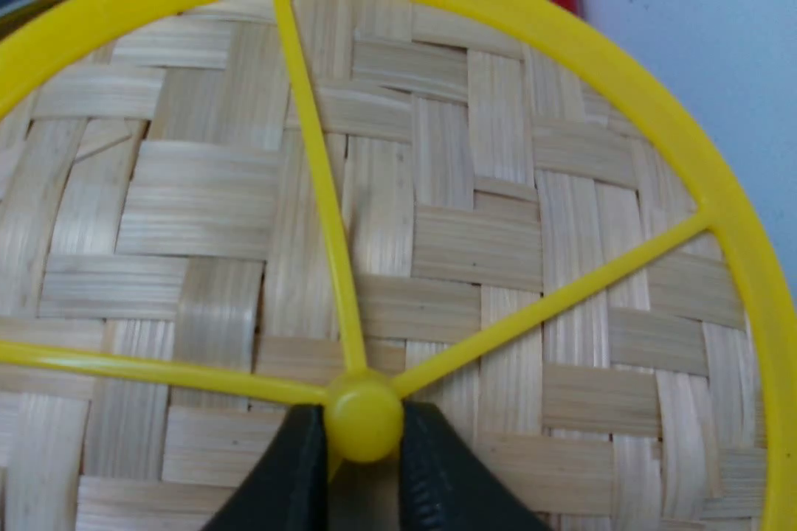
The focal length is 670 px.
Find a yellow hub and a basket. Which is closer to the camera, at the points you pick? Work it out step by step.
Yellow hub: at (362, 403), depth ≈ 11.3 cm
Basket: at (218, 220), depth ≈ 13.9 cm
Comparison: 11.3 < 13.9
Closer to the camera: yellow hub
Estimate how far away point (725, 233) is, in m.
0.156
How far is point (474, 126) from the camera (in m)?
0.153
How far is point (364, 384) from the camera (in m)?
0.116
